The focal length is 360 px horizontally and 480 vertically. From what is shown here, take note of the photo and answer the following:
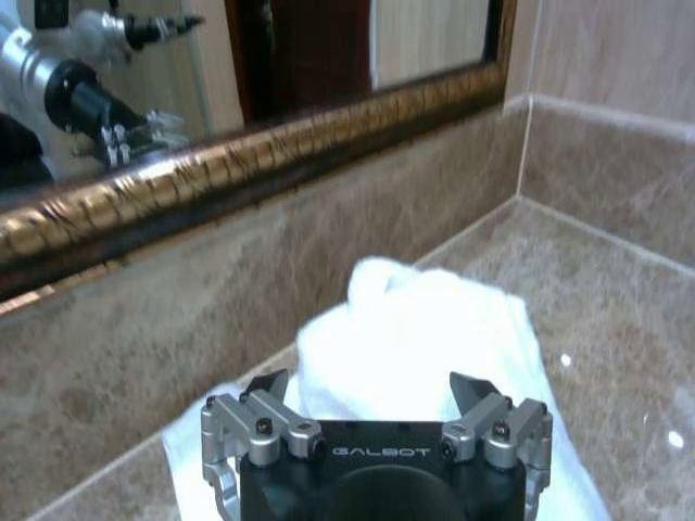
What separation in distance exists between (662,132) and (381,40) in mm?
484

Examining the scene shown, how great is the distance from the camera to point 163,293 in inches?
10.54

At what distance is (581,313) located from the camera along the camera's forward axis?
38.5cm

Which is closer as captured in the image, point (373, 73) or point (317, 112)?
point (317, 112)

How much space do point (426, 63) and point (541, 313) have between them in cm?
39.7

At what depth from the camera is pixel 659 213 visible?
42.5 cm

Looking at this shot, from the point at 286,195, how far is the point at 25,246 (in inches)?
6.76

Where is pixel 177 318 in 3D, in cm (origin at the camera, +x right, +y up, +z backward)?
(-13.7, -3.1, -28.0)

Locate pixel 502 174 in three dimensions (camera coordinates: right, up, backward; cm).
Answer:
(22.3, 10.1, -51.7)

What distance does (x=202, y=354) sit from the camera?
302mm

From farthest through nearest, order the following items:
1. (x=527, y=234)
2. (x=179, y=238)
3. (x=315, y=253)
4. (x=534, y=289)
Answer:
(x=527, y=234) > (x=534, y=289) > (x=315, y=253) > (x=179, y=238)

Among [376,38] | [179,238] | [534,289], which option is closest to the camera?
[179,238]

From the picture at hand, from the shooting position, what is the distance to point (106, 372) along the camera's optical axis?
26.0 cm

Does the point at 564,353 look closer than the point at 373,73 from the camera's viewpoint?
Yes

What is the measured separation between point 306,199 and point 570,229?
39.0 centimetres

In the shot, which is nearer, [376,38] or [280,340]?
[280,340]

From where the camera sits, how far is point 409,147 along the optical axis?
383 mm

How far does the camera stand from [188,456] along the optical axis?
277 millimetres

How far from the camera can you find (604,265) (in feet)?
1.437

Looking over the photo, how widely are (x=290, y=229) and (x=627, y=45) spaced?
1.433ft

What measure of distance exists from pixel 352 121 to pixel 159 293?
191mm

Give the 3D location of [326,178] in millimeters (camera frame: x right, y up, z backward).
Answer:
(-22, 60, -327)

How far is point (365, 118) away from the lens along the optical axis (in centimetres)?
32.3
